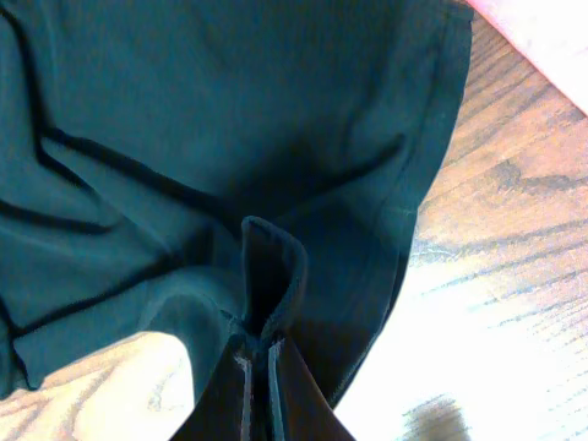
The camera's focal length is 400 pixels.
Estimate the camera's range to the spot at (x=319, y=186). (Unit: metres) 0.270
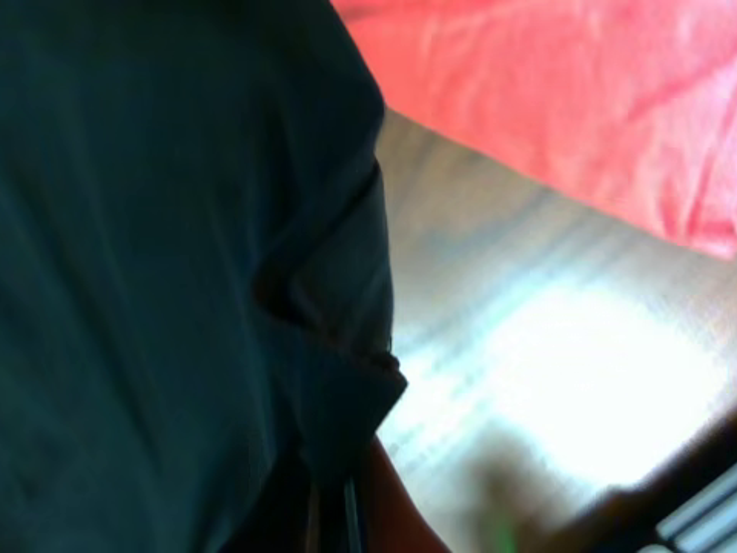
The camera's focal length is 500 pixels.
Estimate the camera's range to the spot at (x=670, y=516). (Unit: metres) 0.290
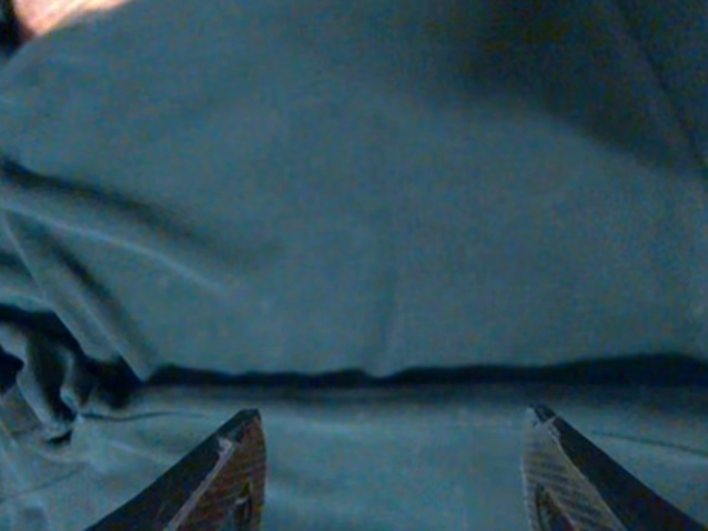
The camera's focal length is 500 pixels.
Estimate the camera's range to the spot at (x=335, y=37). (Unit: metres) 0.195
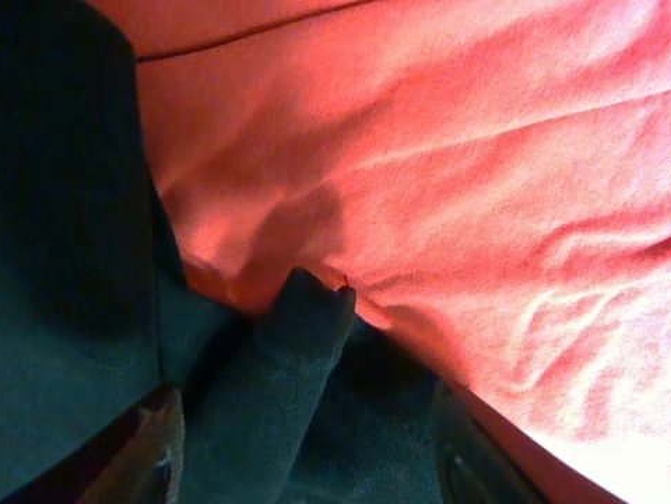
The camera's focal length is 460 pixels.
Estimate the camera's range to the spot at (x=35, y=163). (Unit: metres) 0.096
